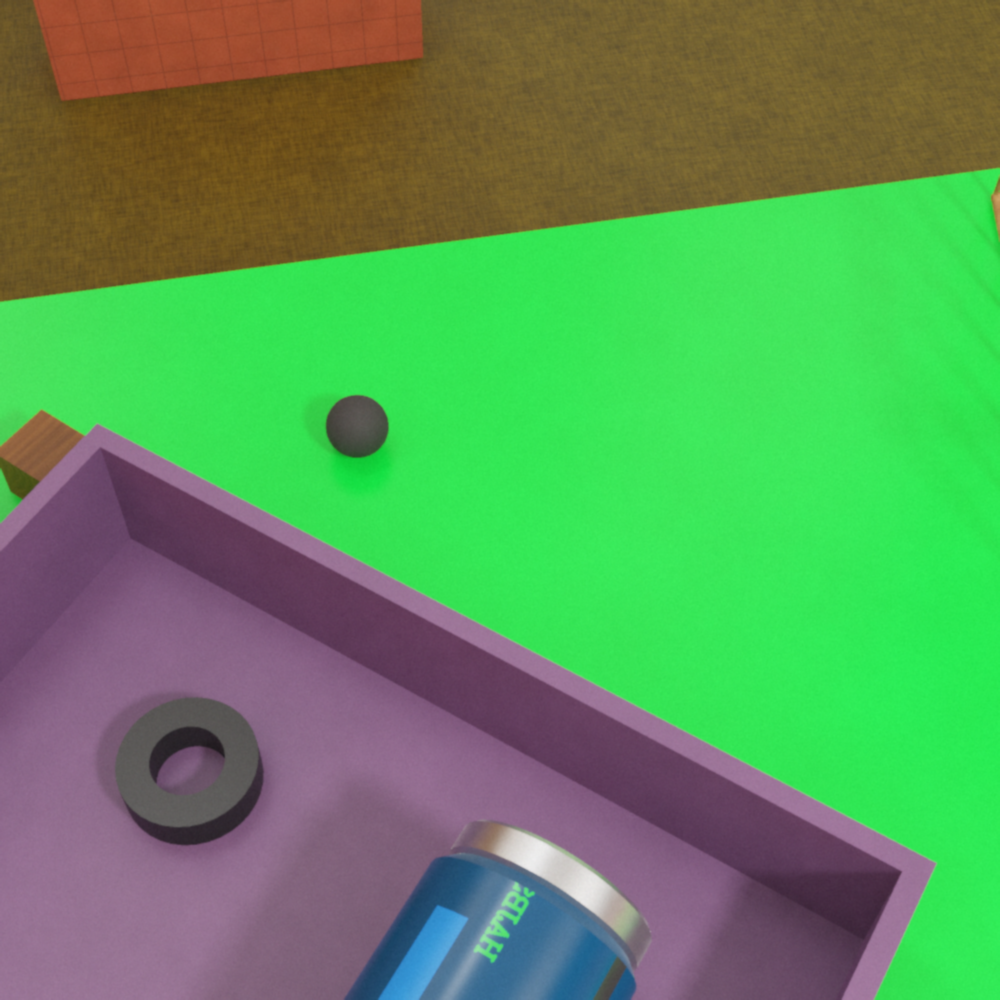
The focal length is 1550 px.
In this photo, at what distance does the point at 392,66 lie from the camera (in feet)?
7.397

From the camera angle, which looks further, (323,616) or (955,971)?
(323,616)

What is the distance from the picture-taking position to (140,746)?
66.0cm

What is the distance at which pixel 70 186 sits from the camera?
210.4cm

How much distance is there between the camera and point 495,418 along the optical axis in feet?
2.603

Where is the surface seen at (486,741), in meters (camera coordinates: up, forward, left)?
(-0.106, 0.684, 0.006)

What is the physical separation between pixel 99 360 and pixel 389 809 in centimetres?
30.2

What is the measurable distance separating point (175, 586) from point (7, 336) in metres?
0.192

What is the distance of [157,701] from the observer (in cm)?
69.4

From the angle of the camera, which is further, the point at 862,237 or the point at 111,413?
the point at 862,237

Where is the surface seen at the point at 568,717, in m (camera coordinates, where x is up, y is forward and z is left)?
(-0.088, 0.631, -0.028)

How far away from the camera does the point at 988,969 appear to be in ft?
2.064

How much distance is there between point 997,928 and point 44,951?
0.389 m

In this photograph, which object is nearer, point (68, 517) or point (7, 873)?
point (7, 873)

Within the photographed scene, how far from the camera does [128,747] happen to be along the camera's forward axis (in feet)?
2.164

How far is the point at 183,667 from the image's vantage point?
0.704m

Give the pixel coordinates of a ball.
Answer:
(357, 426)

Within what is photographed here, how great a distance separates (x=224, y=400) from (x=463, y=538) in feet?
0.494
